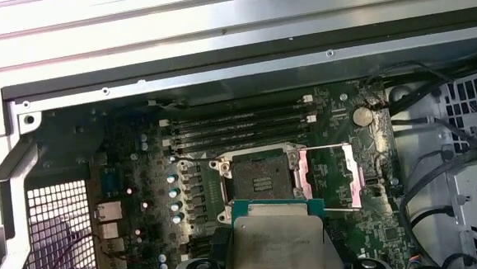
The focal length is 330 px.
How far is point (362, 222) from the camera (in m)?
0.33
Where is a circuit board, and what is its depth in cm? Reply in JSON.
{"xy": [162, 151], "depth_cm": 34.2}
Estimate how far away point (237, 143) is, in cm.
34.1
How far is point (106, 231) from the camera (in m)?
0.31
